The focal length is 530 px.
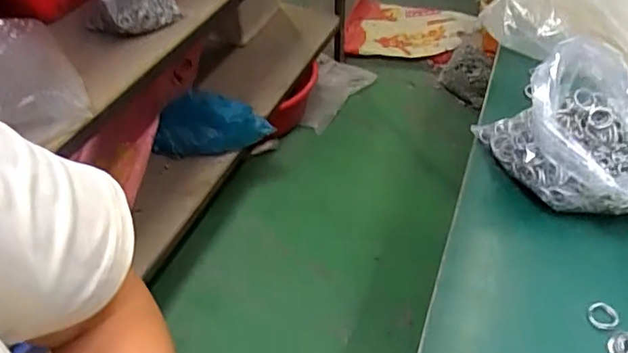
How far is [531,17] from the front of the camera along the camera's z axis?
65.1cm

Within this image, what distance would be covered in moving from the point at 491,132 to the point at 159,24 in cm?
64.8

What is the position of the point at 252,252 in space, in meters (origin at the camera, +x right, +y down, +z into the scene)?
(-0.157, 0.195, 1.368)

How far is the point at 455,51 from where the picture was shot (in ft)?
5.55

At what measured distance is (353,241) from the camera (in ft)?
4.39

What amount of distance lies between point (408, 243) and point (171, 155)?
0.61m

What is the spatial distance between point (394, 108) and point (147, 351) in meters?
1.41

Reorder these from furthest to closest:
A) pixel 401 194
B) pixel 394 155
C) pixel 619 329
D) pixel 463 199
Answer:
1. pixel 394 155
2. pixel 401 194
3. pixel 463 199
4. pixel 619 329

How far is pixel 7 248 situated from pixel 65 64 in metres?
0.73

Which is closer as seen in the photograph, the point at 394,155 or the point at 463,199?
the point at 463,199

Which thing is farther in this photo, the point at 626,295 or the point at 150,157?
the point at 150,157

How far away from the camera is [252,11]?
1348mm

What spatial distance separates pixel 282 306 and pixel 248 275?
4.87 inches

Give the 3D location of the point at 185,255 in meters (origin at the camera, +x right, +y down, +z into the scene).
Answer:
(-0.342, 0.209, 1.416)

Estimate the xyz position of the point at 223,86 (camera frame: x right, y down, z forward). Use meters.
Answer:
(-0.272, -0.270, 1.607)

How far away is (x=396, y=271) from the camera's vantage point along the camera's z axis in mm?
1245

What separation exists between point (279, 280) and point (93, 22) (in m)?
0.71

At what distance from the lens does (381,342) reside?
3.785ft

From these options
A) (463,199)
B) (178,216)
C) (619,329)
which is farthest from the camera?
(178,216)

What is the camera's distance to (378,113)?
5.453ft

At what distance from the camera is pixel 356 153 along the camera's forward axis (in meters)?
1.57

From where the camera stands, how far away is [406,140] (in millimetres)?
1577

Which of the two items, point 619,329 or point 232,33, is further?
point 232,33
